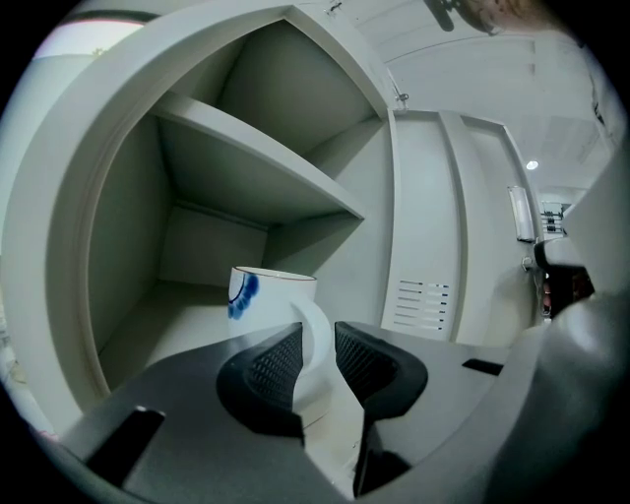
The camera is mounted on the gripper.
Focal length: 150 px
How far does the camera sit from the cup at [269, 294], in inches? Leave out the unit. 3.8
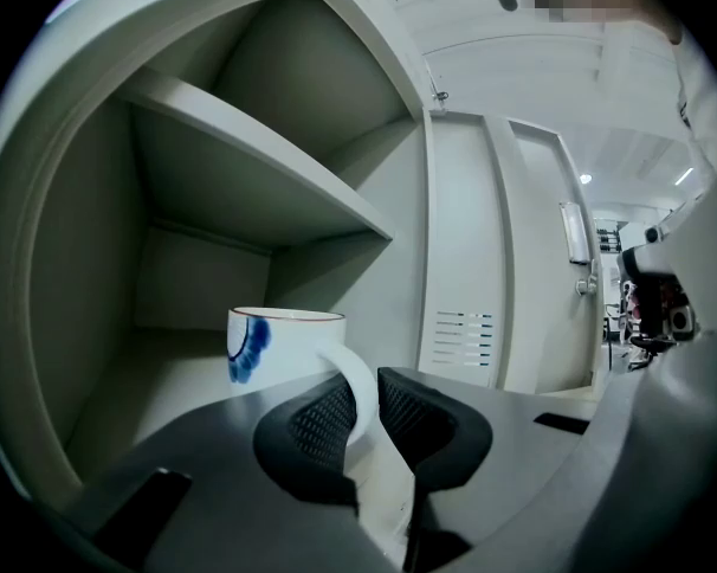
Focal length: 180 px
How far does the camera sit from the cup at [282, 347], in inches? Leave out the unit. 3.8
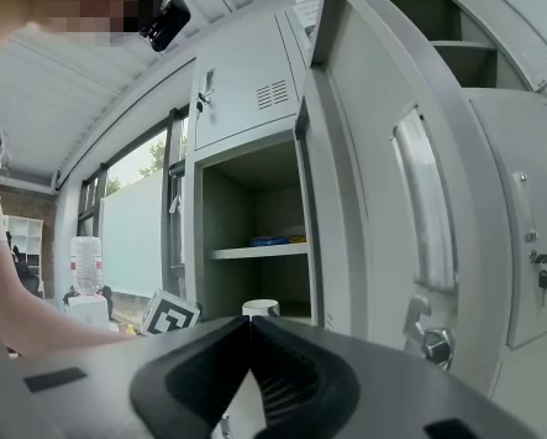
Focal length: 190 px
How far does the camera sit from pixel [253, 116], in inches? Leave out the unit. 14.2
